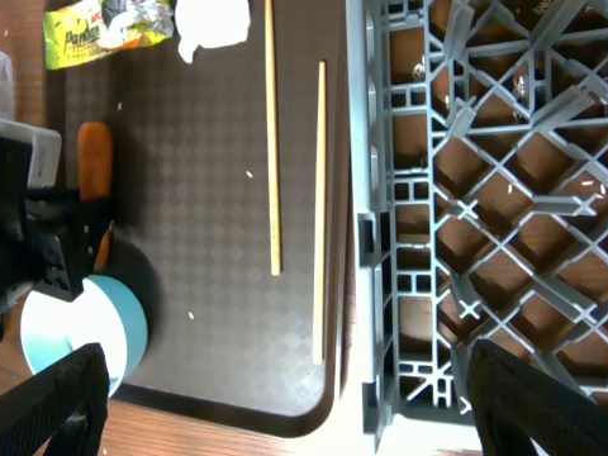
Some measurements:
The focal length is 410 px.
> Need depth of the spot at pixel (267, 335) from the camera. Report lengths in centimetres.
35.0
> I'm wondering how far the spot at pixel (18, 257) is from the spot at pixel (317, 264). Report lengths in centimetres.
21.7
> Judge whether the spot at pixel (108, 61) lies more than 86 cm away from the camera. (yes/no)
no
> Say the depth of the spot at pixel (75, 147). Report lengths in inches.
15.5
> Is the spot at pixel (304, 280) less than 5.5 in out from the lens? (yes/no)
no
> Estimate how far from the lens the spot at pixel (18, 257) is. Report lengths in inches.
11.0
